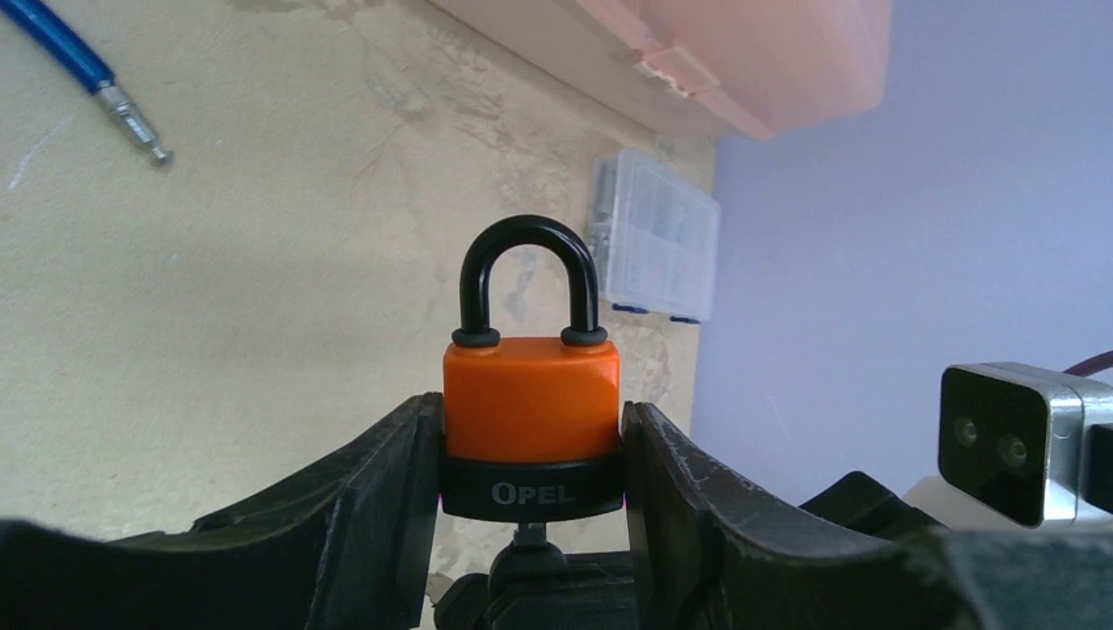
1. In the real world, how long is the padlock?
68 mm.
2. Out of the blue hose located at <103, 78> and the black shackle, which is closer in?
The black shackle.
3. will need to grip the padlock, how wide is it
39 mm.
